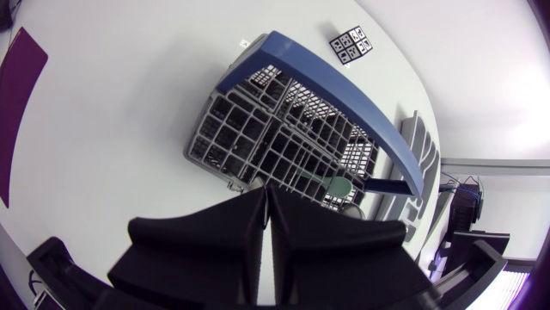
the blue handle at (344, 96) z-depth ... 4 inches
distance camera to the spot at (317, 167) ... 8 inches
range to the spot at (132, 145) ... 9 inches
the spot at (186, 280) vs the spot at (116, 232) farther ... the spot at (116, 232)
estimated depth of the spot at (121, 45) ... 9 inches
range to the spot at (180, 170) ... 10 inches
